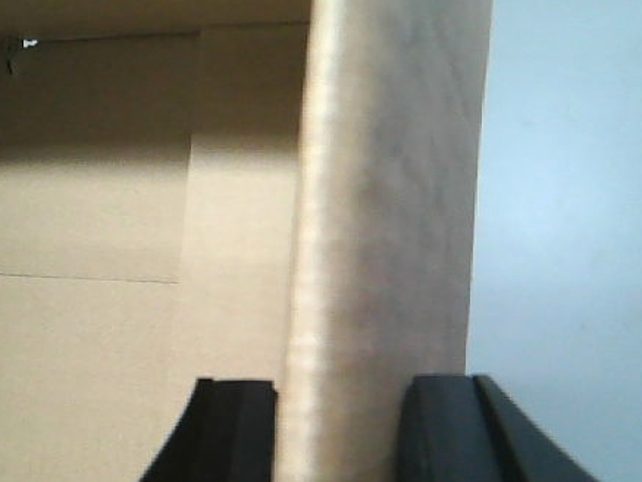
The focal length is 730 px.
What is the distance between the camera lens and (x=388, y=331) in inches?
4.24

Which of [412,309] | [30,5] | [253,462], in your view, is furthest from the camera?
[30,5]

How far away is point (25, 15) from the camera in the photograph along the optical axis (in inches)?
13.67

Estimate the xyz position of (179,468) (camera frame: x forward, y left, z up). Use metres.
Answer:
(0.094, 0.018, -0.029)

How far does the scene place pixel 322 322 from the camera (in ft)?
0.311

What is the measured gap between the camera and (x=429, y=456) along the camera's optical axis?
0.092m

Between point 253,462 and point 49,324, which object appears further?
point 49,324

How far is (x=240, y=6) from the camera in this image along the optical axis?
313mm

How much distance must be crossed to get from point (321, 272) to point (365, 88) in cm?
2.7

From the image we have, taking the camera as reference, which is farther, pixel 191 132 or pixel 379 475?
pixel 191 132

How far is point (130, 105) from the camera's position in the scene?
385 mm

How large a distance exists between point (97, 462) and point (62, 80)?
196 mm

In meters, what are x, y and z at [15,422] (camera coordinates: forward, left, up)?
(0.376, 0.154, -0.092)

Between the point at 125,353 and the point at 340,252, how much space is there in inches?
11.41

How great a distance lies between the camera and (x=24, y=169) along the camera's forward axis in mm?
397

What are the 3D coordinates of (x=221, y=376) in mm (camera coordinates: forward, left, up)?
(336, 46, -62)

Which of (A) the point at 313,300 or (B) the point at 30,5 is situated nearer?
(A) the point at 313,300

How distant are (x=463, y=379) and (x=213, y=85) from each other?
28.6cm

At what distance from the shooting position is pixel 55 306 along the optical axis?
1.251 feet

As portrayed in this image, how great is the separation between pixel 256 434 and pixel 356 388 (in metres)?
0.015

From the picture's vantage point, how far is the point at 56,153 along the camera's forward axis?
0.390 metres

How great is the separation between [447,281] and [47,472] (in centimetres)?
28.6

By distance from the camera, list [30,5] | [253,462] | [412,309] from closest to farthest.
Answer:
[253,462], [412,309], [30,5]
